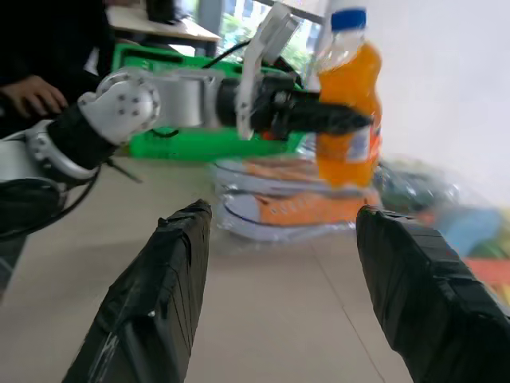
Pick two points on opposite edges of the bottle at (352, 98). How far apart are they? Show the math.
Actual span ≈ 5.0 cm
Endpoints: (320, 98), (377, 98)
Span in the image = 377 − 320 = 57 px
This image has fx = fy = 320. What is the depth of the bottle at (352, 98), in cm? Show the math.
Distance from the camera = focal length × actual span / span in the image = 320 × 5.0 / 57 = 28.1 cm
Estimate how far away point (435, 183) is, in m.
0.540
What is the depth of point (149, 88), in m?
0.289
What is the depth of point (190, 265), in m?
0.074
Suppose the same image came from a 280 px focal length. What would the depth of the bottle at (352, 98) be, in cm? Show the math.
Distance from the camera = focal length × actual span / span in the image = 280 × 5.0 / 57 = 24.6 cm
